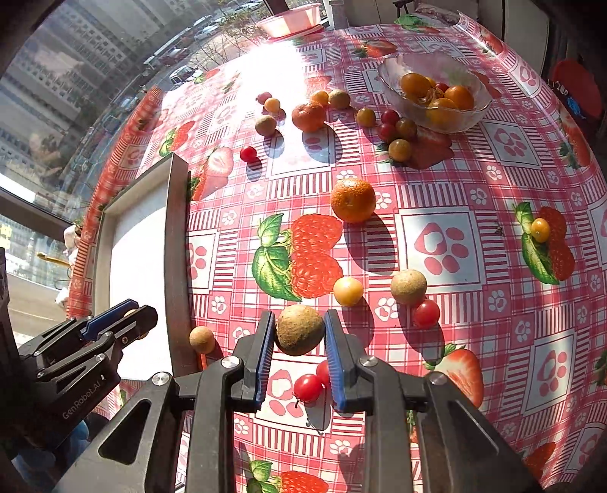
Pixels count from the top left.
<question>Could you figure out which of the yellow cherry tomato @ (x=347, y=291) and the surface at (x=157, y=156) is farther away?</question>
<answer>surface at (x=157, y=156)</answer>
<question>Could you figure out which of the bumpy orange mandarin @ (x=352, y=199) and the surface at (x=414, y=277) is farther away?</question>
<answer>bumpy orange mandarin @ (x=352, y=199)</answer>
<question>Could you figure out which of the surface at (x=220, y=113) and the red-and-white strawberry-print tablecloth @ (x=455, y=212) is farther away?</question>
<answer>surface at (x=220, y=113)</answer>
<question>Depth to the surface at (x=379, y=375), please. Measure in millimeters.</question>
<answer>68</answer>
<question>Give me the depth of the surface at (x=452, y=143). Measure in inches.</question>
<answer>7.2</answer>
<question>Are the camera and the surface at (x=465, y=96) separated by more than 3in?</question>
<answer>Yes.</answer>
